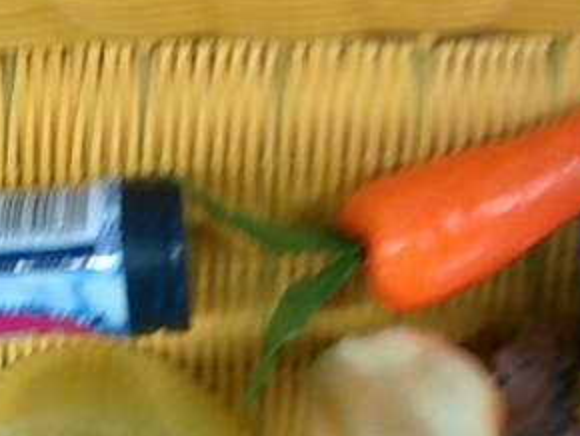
The depth of the spot at 93,265 is 21 cm.
The depth of the spot at 357,1 is 22 cm.
The depth of the spot at 289,385 is 27 cm.
The depth of the spot at 281,377 is 27 cm.
The depth of the spot at 273,45 is 24 cm.
The depth of the spot at 559,83 is 26 cm.
